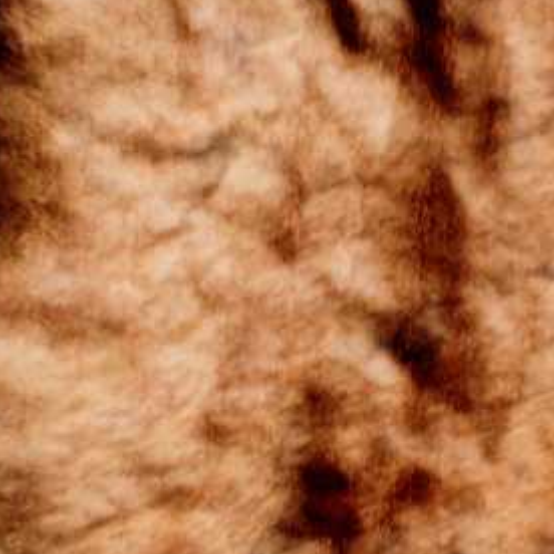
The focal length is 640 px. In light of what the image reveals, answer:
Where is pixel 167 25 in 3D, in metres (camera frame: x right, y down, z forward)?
(-0.39, -0.91, 2.26)

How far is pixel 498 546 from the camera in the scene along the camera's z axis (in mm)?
4240

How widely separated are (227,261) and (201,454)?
99 cm

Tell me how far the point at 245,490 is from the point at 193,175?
1.74m

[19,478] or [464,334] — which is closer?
[19,478]

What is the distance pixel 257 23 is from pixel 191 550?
261 centimetres

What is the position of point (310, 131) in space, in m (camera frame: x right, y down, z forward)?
(0.15, -0.64, 2.71)

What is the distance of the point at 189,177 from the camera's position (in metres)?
2.56

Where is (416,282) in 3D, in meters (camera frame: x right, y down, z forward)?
(0.72, 0.01, 3.27)

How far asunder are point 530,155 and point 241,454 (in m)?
2.09

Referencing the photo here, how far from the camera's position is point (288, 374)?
128 inches

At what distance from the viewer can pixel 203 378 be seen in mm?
3026

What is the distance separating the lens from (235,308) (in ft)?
9.63

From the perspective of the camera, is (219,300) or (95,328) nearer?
(95,328)

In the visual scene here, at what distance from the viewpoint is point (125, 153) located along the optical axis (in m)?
2.41

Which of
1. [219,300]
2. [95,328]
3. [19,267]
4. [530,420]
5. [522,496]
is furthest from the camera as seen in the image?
[522,496]

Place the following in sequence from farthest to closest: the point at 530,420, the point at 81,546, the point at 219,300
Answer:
the point at 530,420 → the point at 81,546 → the point at 219,300

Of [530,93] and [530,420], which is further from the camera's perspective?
[530,420]

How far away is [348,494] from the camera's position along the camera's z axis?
374 cm

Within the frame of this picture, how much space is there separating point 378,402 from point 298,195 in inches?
52.2

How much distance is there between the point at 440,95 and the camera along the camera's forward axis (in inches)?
113

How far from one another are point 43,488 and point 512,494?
274 cm

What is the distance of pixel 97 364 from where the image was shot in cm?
277
